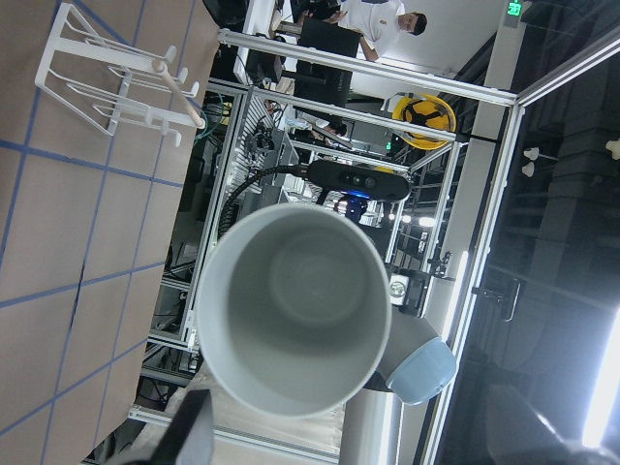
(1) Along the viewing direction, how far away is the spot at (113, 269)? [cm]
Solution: about 103.8 cm
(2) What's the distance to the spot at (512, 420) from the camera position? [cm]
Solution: about 13.9 cm
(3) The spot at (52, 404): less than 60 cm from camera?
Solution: no
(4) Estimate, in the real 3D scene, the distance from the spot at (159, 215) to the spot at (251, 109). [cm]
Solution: about 99.1 cm
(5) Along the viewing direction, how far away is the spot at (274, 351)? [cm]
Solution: about 22.3 cm
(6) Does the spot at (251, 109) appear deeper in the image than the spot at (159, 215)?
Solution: yes
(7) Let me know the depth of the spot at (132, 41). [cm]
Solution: about 89.6 cm
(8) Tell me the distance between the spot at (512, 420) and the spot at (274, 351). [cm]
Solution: about 11.7 cm
